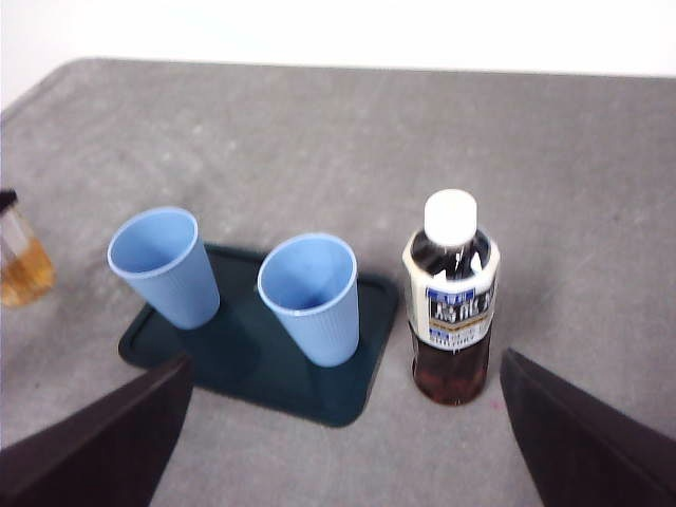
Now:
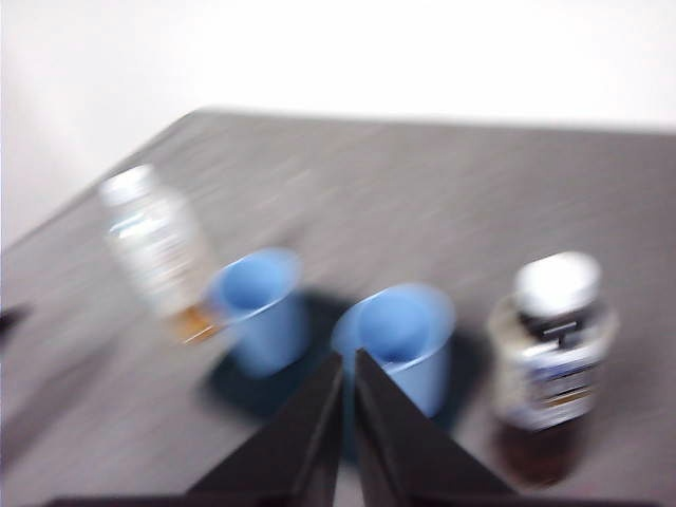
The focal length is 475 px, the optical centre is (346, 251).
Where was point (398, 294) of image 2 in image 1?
[307, 241]
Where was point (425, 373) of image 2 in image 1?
[340, 314]
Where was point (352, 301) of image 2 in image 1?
[264, 254]
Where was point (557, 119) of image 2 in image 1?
[456, 60]
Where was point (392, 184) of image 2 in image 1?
[298, 132]
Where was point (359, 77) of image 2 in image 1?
[256, 18]
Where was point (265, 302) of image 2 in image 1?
[167, 263]
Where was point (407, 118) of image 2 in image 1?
[310, 62]
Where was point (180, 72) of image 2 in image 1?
[52, 16]
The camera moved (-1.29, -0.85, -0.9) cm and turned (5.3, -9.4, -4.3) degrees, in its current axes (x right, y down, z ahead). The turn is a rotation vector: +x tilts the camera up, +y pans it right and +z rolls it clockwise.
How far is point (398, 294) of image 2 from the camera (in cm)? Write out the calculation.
Same point in image 1: (307, 241)
Lens distortion: small
With the camera's turn undone = (307, 241) rotated by (-5.3, 9.4, 4.3) degrees = (384, 285)
Disparity in x = 384 - 398 = -14 px
Pixels from centre = 384 - 346 = 38 px
Depth = (focal length * move right - pixels from centre * move ahead) / disparity = (475 * (-1.29) - 38 * (-0.9)) / (-14) = (-612.75 - (-34.2)) / (-14) = -578.55 / (-14) = 41.3 cm
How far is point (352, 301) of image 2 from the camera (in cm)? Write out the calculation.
Same point in image 1: (264, 254)
Lens distortion: small
With the camera's turn undone = (264, 254) rotated by (-5.3, 9.4, 4.3) degrees = (341, 295)
Disparity in x = 341 - 352 = -11 px
Pixels from centre = 341 - 346 = -5 px
Depth = (focal length * move right - pixels from centre * move ahead) / disparity = (475 * (-1.29) - (-5) * (-0.9)) / (-11) = (-612.75 - 4.5) / (-11) = -617.25 / (-11) = 56.1 cm
